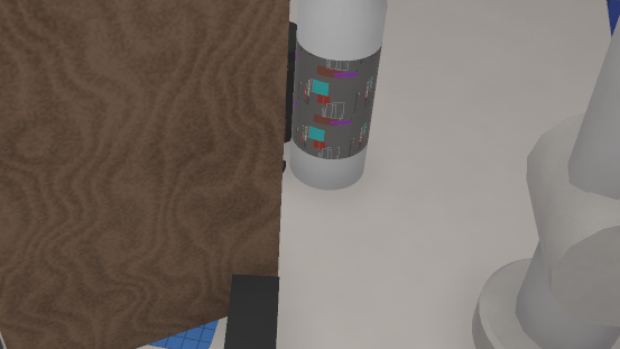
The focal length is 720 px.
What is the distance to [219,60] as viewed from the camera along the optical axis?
42.3cm

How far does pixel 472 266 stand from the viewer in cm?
64.6

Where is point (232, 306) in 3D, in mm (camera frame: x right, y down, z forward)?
(-57, 97, 529)

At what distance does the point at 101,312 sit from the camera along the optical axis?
51.5 centimetres

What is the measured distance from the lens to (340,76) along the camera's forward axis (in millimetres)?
619

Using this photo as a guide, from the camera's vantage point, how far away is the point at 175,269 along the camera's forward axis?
0.522 metres

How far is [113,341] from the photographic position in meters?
0.542

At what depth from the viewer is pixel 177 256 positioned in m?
0.514

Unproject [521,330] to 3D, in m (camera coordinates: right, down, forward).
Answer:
(0.161, 0.118, 0.554)

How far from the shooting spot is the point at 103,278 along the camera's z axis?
1.621ft

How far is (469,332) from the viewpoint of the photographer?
59.2 cm
